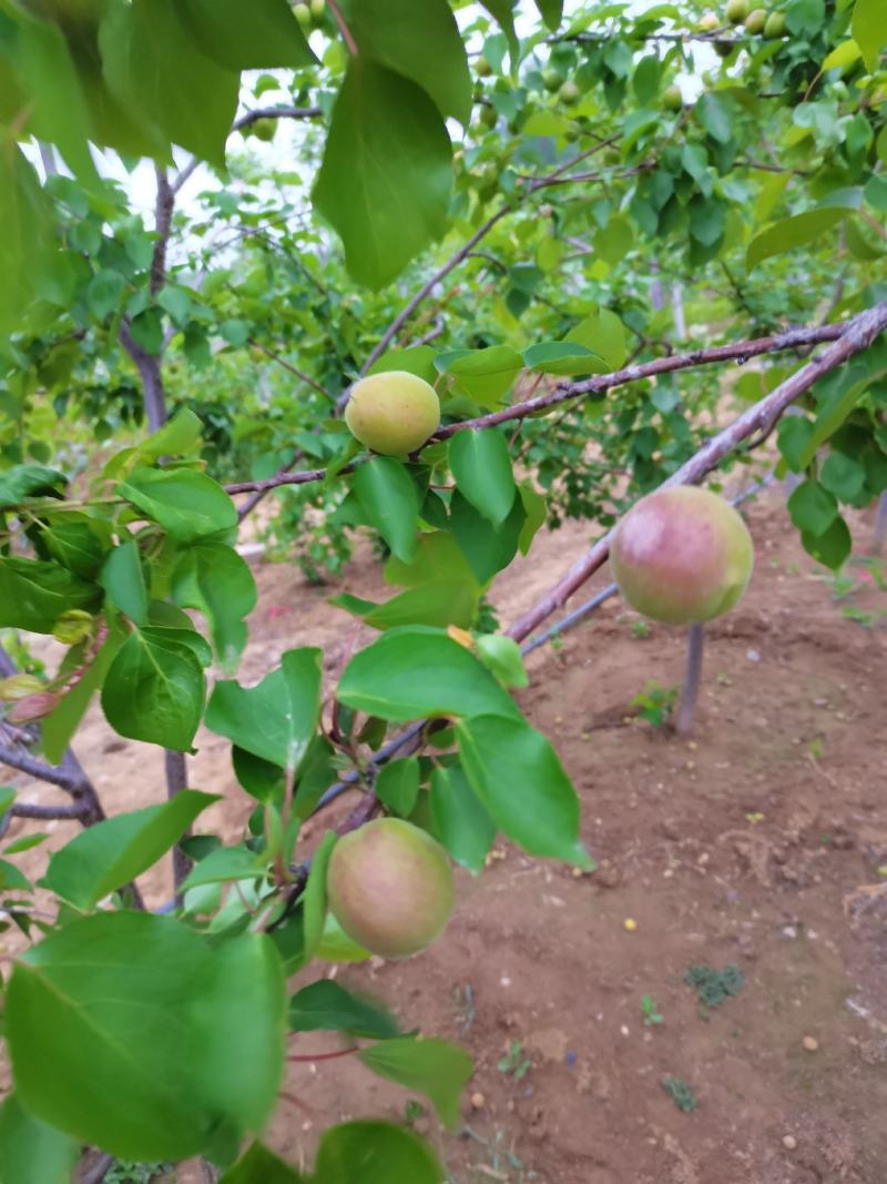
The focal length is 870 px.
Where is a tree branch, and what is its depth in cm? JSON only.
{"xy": [594, 386], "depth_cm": 34.9}
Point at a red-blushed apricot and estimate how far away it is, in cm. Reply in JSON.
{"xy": [681, 555], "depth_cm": 31.9}
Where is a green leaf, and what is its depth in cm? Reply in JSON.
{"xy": [385, 172], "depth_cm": 25.9}
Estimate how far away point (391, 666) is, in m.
0.254
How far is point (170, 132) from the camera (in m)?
0.255
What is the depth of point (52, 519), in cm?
32.1
